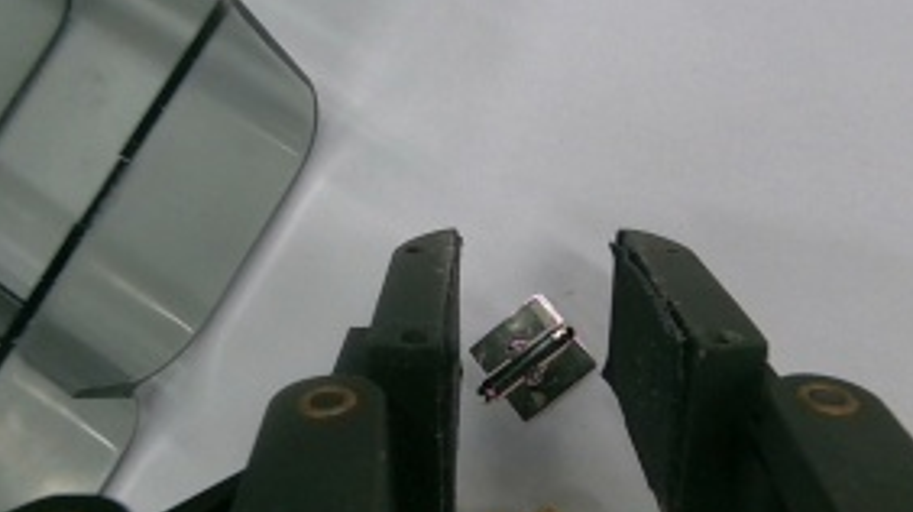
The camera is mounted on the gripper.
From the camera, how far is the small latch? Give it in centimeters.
12.1

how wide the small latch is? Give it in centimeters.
1.9

